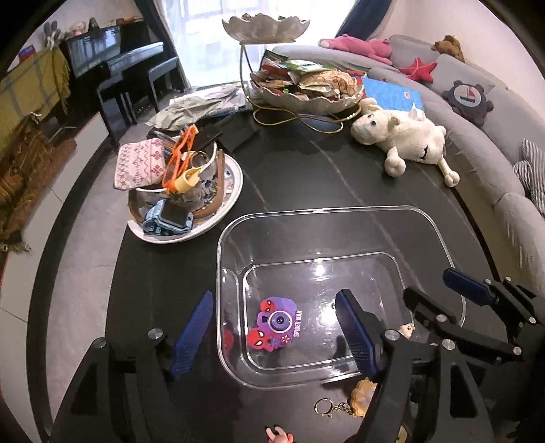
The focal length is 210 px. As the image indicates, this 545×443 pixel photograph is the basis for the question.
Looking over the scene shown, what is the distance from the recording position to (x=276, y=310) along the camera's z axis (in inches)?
8.53

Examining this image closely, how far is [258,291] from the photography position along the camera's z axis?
0.253 metres

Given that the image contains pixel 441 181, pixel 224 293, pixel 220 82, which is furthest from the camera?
pixel 220 82

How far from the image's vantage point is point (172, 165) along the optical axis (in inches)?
10.15

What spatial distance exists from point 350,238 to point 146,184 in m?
0.289

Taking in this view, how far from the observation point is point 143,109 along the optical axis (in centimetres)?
157.1

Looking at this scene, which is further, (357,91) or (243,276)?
(357,91)

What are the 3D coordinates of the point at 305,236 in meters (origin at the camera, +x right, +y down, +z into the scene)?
(0.036, -0.001, 0.235)

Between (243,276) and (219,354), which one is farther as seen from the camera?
(243,276)

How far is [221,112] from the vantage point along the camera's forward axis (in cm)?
45.6

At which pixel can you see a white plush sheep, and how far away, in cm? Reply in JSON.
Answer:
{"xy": [402, 136], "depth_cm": 35.9}

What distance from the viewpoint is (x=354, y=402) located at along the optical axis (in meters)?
0.166

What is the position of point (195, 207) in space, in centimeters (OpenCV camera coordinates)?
(-11.2, -4.2, 28.6)

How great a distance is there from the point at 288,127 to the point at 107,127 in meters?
1.435

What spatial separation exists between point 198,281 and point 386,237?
0.258m

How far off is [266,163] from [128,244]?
0.957 ft

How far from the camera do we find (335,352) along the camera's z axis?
209 mm

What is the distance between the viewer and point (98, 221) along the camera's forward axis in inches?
33.37

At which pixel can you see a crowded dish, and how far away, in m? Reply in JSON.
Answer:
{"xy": [218, 204], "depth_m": 0.300}
